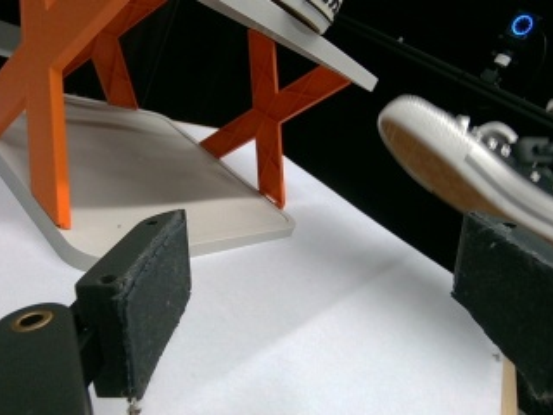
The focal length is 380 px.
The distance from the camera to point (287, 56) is 62 in.
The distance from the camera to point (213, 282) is 10 in.
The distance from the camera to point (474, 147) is 12 in.
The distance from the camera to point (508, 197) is 12 in.
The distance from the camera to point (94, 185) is 11 in.
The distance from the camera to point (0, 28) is 65 in.
